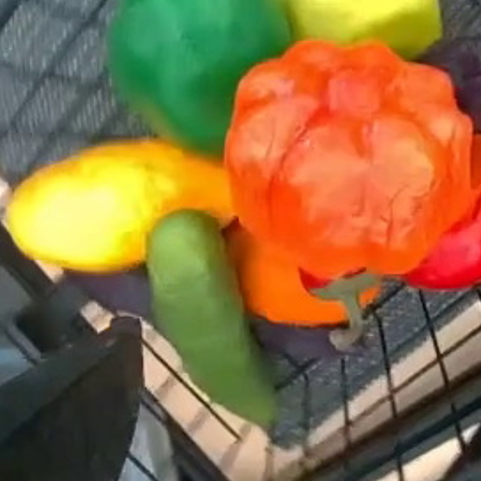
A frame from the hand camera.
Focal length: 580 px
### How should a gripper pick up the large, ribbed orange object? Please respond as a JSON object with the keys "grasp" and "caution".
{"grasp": "Open wide and hold the rounded body on opposite sides", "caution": "Lift slowly so that the neighbouring objects are not dislodged"}

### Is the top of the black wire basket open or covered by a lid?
Open, with no lid

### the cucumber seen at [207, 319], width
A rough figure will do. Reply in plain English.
My estimate is 33 millimeters.

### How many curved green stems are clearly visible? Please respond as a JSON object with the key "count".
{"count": 1}

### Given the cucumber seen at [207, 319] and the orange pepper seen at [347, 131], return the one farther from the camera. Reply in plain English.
It would be the cucumber.

